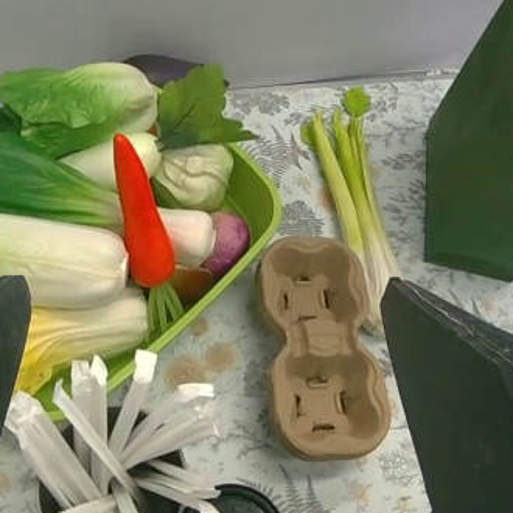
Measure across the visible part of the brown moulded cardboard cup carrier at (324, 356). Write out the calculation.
Real size ≈ 21.4 cm
Edge pixels: (312, 238), (335, 459)
Size in the image = √((335 - 312)² + (459 - 238)²) = 222 px
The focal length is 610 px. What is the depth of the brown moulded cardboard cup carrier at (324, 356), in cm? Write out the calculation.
Depth = focal length · real size / size in the image = 610 · 21.4 / 222 = 58.8 cm
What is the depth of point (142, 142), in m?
0.606
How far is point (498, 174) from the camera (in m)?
0.573
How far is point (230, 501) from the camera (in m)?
0.523
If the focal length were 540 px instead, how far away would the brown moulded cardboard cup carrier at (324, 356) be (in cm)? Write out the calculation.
Depth = focal length · real size / size in the image = 540 · 21.4 / 222 = 52.1 cm
